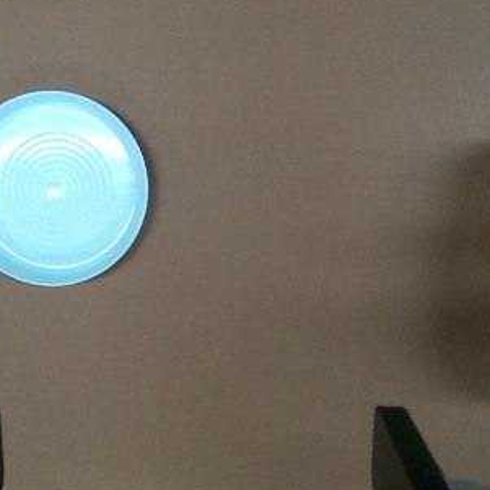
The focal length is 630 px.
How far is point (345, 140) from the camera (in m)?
0.608
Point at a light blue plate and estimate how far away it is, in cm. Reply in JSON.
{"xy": [52, 179], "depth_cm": 60.7}
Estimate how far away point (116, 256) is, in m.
0.602
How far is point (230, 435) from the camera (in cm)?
62.2
